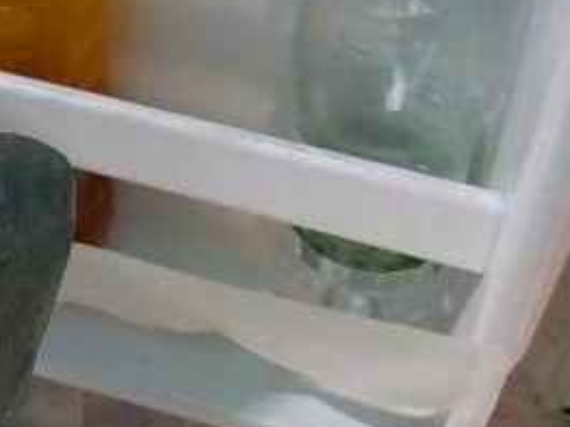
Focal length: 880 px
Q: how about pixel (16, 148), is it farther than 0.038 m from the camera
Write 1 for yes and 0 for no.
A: 1
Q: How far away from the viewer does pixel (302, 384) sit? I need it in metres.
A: ~0.281 m
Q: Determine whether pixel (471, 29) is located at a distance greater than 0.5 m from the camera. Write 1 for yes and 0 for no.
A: 0
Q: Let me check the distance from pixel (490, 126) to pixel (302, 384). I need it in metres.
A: ~0.103 m
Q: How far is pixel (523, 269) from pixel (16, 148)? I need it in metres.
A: ~0.146 m
